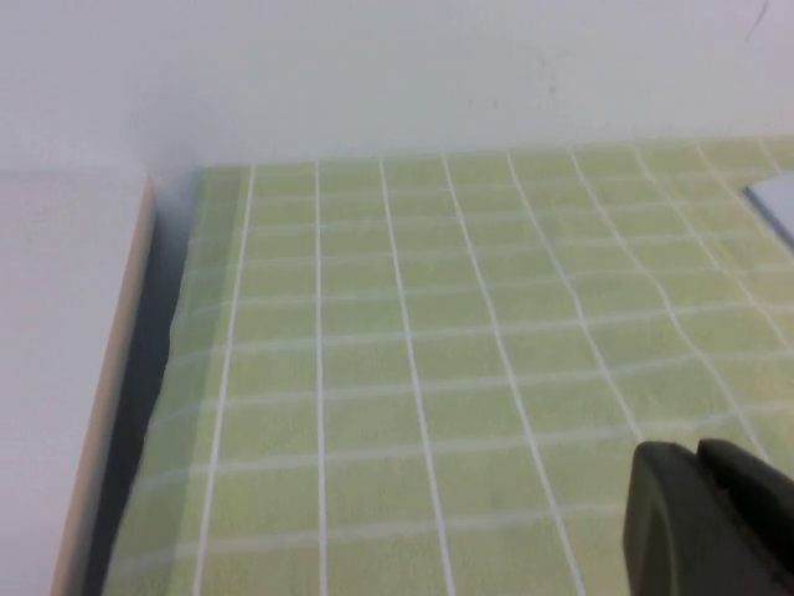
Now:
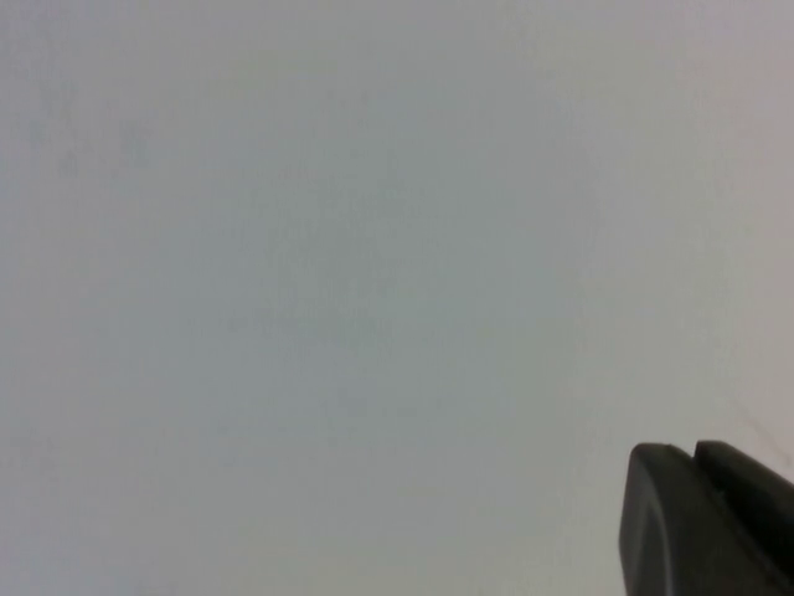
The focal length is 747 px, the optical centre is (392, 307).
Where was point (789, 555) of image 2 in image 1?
on the gripper
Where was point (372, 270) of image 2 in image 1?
out of view
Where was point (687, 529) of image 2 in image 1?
on the gripper
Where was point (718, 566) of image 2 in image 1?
on the gripper
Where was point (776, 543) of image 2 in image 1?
on the gripper
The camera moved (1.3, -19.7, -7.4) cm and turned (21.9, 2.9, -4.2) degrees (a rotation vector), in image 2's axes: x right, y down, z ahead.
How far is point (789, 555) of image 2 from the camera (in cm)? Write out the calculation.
Match in image 1: it moves with the camera, so can't triangulate
Depth: about 8.5 cm
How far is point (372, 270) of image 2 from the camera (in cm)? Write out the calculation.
Match in image 1: out of view, so can't triangulate
Depth: about 48.7 cm
